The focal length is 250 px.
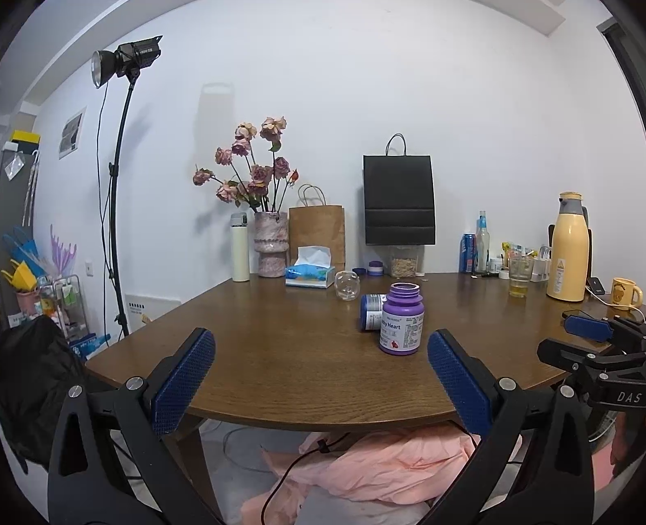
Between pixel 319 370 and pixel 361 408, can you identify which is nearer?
pixel 361 408

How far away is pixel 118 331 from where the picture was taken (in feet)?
3.660

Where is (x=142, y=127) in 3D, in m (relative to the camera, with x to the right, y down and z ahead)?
(-0.967, -0.717, 0.940)

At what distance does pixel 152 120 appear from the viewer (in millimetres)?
935

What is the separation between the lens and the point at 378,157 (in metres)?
0.822

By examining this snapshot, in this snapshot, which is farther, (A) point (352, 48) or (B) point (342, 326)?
(A) point (352, 48)

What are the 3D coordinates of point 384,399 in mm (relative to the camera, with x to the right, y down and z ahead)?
(68, 152, 245)

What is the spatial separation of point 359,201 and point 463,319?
630 mm

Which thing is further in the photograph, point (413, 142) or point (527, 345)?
point (413, 142)

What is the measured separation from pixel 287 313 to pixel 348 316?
0.130 m

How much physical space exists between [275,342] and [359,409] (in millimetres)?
202

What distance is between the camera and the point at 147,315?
3.572ft

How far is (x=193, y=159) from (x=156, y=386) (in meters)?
1.158

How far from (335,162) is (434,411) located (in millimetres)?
912

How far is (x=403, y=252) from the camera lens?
885mm

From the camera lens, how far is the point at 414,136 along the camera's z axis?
0.899 metres

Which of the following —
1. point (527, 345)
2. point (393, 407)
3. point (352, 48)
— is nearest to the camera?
point (393, 407)

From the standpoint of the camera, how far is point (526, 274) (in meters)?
0.539

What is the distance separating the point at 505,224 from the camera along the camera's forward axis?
36.53 inches

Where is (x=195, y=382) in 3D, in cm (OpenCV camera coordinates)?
(-5.1, 4.8, 8.3)

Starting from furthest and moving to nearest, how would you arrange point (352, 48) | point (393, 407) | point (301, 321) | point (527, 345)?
1. point (352, 48)
2. point (301, 321)
3. point (527, 345)
4. point (393, 407)

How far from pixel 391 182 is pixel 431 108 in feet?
1.512

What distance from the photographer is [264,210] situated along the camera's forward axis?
87.7 cm
